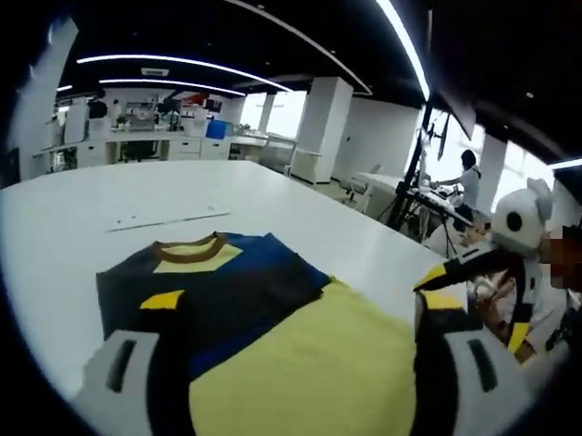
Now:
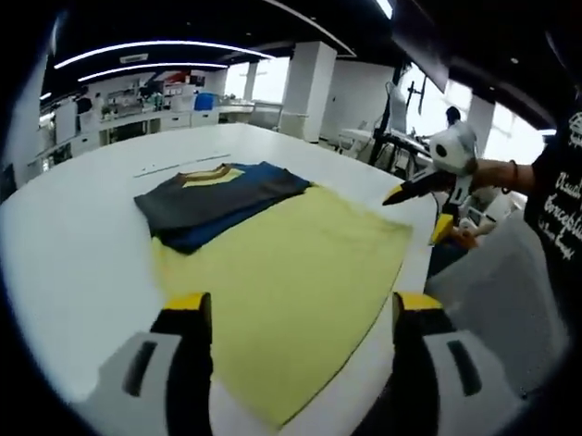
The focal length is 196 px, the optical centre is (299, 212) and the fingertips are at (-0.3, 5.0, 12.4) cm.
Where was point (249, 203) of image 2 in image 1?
[242, 321]
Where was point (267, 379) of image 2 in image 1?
out of view
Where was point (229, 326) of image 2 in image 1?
out of view
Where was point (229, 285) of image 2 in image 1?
out of view
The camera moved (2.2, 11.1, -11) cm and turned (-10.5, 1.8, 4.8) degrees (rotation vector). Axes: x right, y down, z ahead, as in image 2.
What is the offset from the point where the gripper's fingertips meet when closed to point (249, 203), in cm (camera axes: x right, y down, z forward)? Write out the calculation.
Same point in image 1: (242, 321)
Lens distortion: too large to triangulate
Depth: about 32.2 cm
Right of the camera: about -8.5 cm
Down from the camera: about -1.6 cm
From the fingertips = (right, down, depth) - fingertips = (-8.5, -1.6, 32.2) - (-0.3, 5.0, 12.4) = (-8.2, -6.6, 19.8) cm
Between the fingers? no
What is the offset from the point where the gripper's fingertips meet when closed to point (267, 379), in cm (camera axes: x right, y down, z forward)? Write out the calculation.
Same point in image 1: out of view, so can't triangulate
Depth: about 11.3 cm
Right of the camera: about -2.6 cm
Down from the camera: about 13.4 cm
From the fingertips = (right, down, depth) - fingertips = (-2.6, 13.4, 11.3) - (-0.3, 5.0, 12.4) = (-2.3, 8.4, -1.1) cm
Between the fingers? no
